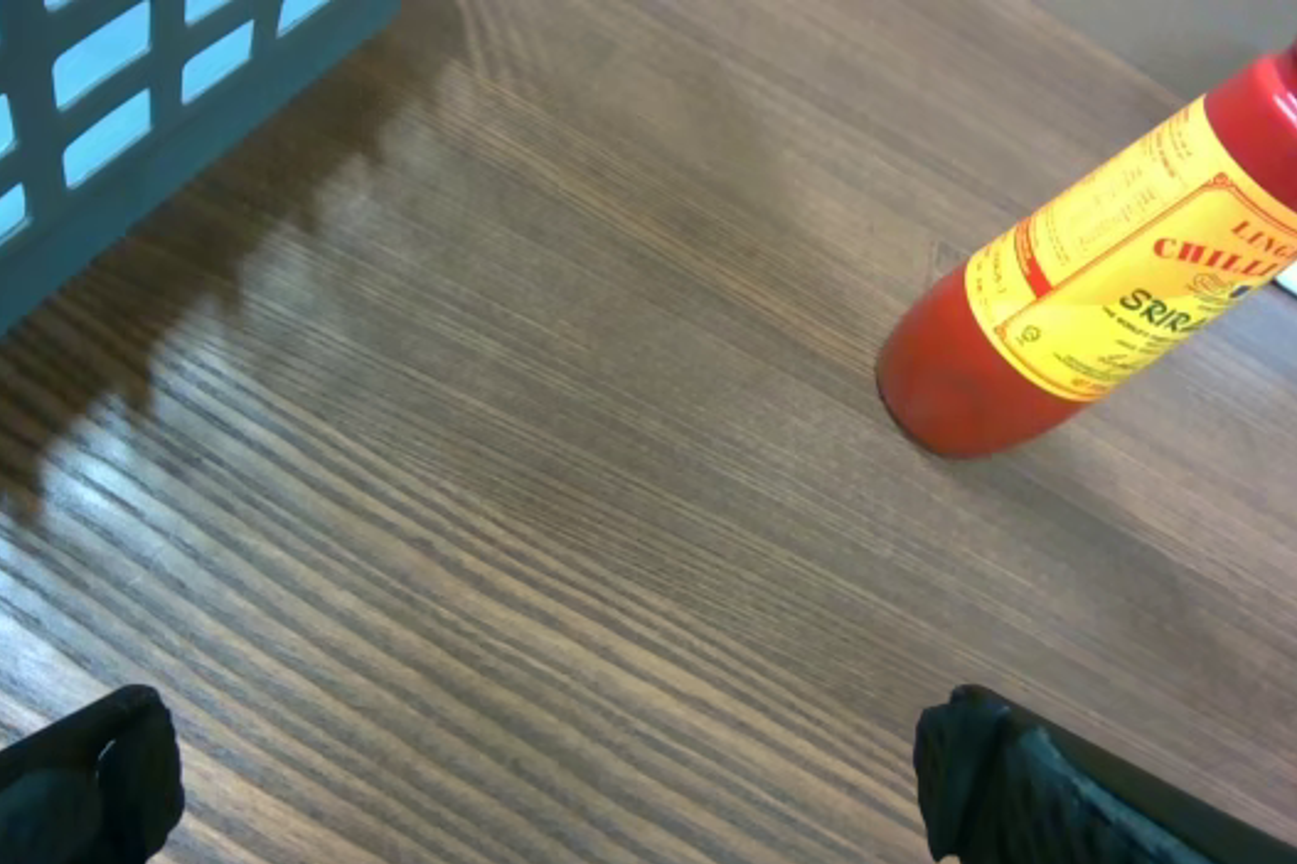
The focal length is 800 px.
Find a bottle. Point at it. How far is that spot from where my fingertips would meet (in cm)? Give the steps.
Where the fingertips would meet: at (554, 728), depth ≈ 9.5 cm
Bottle: at (1212, 205), depth ≈ 19.2 cm
Forward = object depth - fingertip depth = 19.2 - 9.5 = 9.7 cm
Right of the fingertips ≈ 15.9 cm
Down from the fingertips ≈ -9.2 cm
Distance = √(forward² + right² + down²) = √(9.7² + 15.9² + (-9.2)²) = 20.8 cm
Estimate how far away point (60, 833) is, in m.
0.075
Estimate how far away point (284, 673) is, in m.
0.182
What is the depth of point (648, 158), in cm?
30.8
